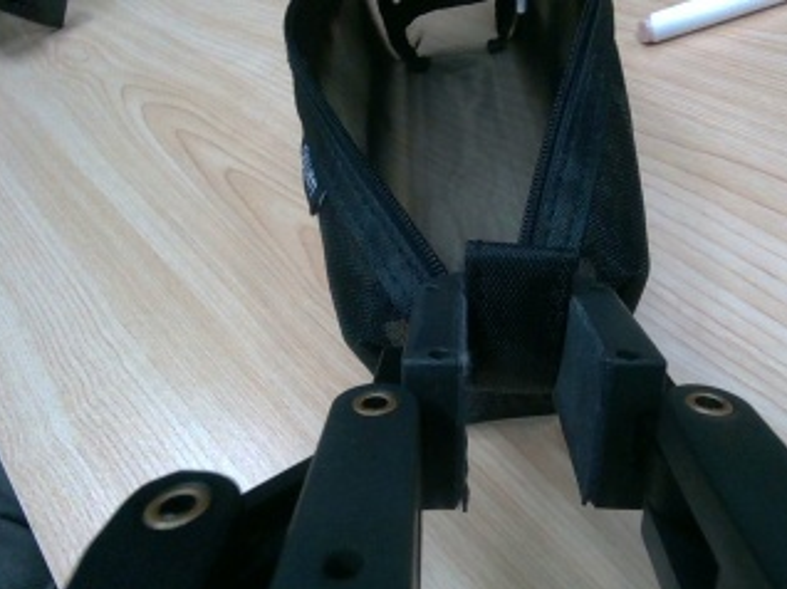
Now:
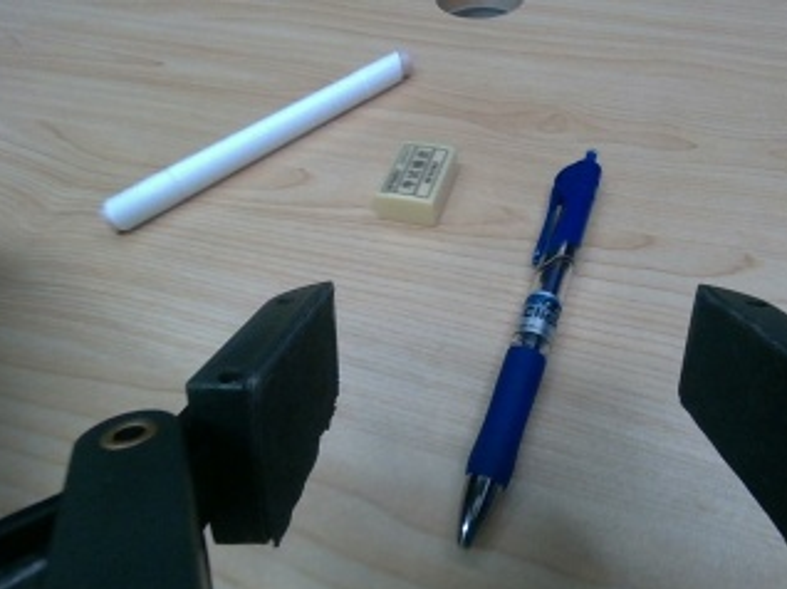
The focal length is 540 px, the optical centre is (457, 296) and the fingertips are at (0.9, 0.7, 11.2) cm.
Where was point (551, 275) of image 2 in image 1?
out of view
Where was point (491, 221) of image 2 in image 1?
out of view
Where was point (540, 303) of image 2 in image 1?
out of view
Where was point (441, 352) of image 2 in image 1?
out of view
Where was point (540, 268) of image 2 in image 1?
out of view
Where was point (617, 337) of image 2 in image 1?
out of view
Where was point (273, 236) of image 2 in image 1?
[784, 67]
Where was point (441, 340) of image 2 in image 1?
out of view
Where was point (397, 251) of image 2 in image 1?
out of view
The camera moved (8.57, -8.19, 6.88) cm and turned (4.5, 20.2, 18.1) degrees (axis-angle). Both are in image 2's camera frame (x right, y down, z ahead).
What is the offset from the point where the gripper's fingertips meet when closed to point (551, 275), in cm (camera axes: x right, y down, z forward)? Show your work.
Same point in image 1: out of view, so can't triangulate
Depth ~ 16.9 cm
Right of the camera = (x - centre x) * depth / focal length = (551 - 457) * 16.9 / 540 = 2.9 cm
Down from the camera = (y - centre y) * depth / focal length = (275 - 296) * 16.9 / 540 = -0.7 cm
From the fingertips = (right, down, depth) - fingertips = (2.9, -0.7, 16.9) - (0.9, 0.7, 11.2) = (2.0, -1.4, 5.7) cm
Would the fingertips close on that exact spot? no
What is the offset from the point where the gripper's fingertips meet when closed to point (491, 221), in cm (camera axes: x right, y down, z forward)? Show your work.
Same point in image 1: out of view, so can't triangulate
Depth ~ 19.7 cm
Right of the camera = (x - centre x) * depth / focal length = (491 - 457) * 19.7 / 540 = 1.2 cm
Down from the camera = (y - centre y) * depth / focal length = (221 - 296) * 19.7 / 540 = -2.7 cm
From the fingertips = (right, down, depth) - fingertips = (1.2, -2.7, 19.7) - (0.9, 0.7, 11.2) = (0.3, -3.4, 8.5) cm
Would the fingertips close on that exact spot? no
